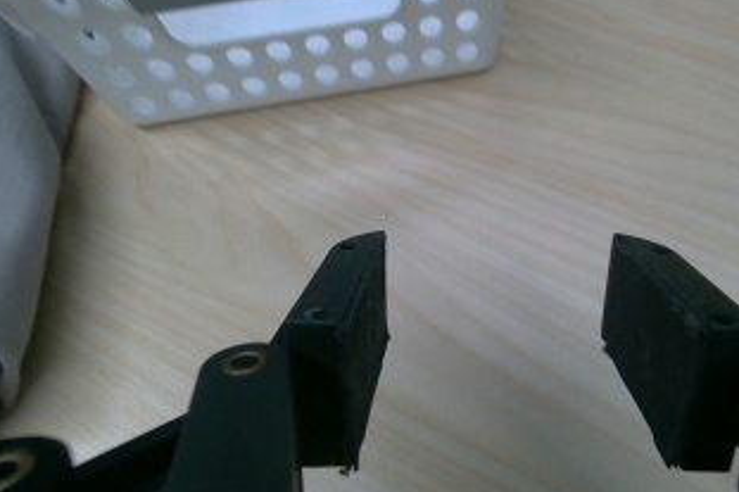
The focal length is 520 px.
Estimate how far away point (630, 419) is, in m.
0.150
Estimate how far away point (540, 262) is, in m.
0.176
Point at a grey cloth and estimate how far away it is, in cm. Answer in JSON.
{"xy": [10, 84], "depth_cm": 18.3}
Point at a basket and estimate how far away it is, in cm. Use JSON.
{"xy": [162, 48], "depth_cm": 17.6}
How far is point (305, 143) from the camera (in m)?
0.204
